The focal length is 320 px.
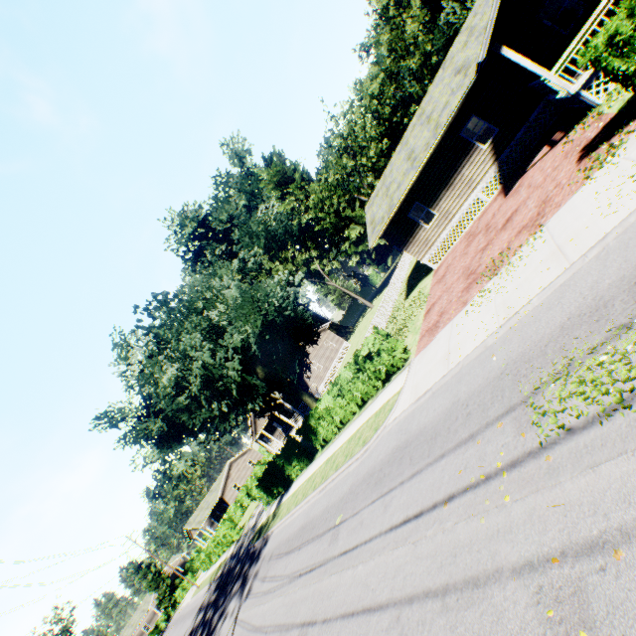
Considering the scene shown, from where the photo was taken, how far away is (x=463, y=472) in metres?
6.32

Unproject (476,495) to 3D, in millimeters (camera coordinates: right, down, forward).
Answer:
(2811, 3146, 5641)

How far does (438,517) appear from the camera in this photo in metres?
6.23

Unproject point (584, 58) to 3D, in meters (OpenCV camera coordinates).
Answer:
(6.73, -6.55, 8.02)

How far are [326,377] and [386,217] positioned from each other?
25.7 m

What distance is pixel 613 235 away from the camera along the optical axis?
6.32 metres

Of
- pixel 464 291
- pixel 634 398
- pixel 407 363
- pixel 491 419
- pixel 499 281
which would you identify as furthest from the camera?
pixel 407 363

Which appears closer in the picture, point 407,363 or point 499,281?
point 499,281

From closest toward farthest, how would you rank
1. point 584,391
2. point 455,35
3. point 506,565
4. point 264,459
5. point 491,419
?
1. point 506,565
2. point 584,391
3. point 491,419
4. point 455,35
5. point 264,459

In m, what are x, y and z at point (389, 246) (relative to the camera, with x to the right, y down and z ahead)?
(10.16, -10.16, 45.47)

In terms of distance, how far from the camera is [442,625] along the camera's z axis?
4.71m

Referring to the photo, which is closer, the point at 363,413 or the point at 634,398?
the point at 634,398

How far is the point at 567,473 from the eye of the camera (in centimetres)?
432

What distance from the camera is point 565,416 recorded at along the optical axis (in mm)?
4875

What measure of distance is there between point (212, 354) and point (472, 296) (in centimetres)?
1244

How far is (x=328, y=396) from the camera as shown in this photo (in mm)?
17625

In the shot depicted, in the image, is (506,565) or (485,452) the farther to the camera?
(485,452)

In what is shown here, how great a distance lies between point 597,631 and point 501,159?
64.2 ft

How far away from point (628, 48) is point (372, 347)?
11397 mm

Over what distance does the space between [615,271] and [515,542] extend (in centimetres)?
488

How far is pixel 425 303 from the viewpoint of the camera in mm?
18094

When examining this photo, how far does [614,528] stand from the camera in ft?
11.3

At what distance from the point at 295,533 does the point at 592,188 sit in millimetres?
17216
